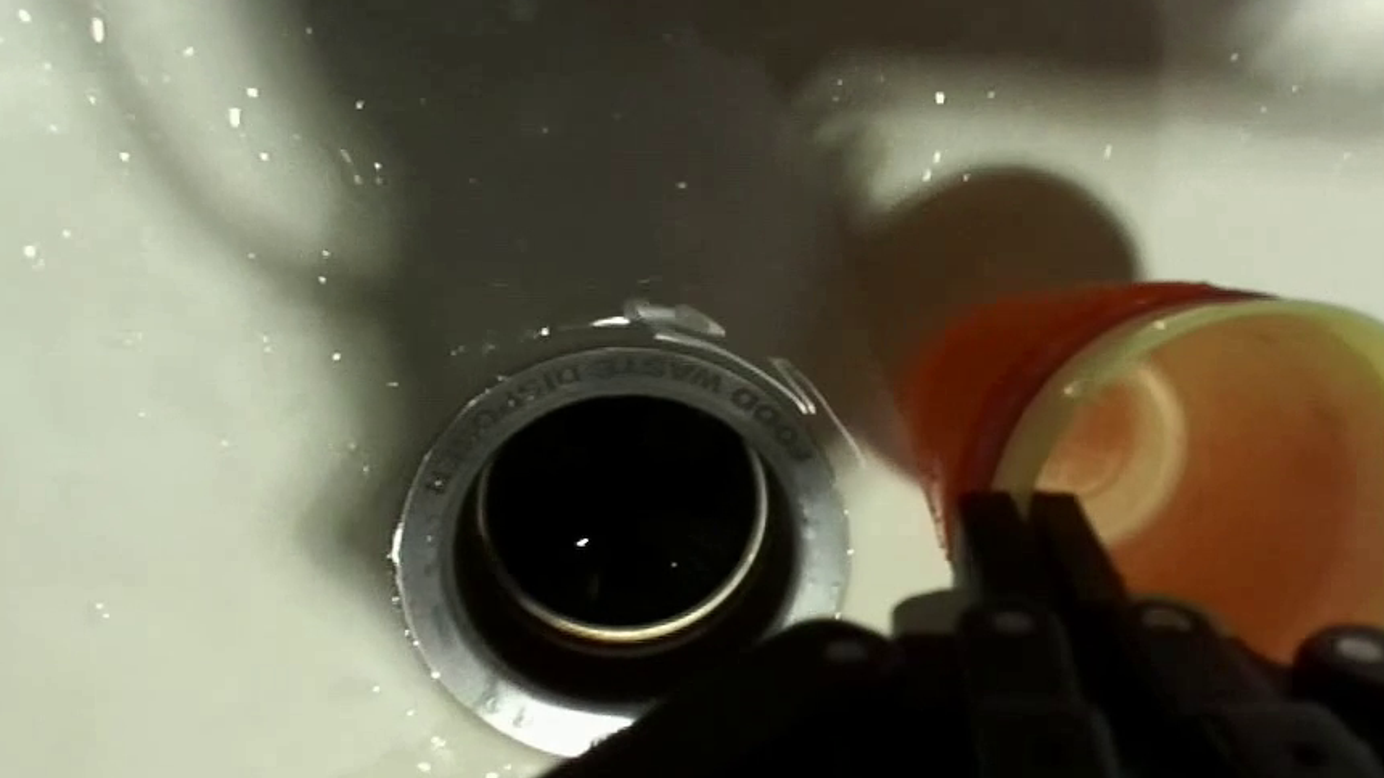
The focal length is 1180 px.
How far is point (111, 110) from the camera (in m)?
0.246
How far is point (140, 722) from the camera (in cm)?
28.5
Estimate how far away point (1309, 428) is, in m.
0.218
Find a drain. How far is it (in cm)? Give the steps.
Location: (622, 531)
Opposite edges: (412, 635), (815, 414)
Span in pixels = sqrt((815 - 412)**2 + (635 - 414)**2) = 460 px
Actual span ~ 11.5 cm
Depth = focal length * actual span / span in pixels = 1180 * 11.5 / 460 = 29.5 cm
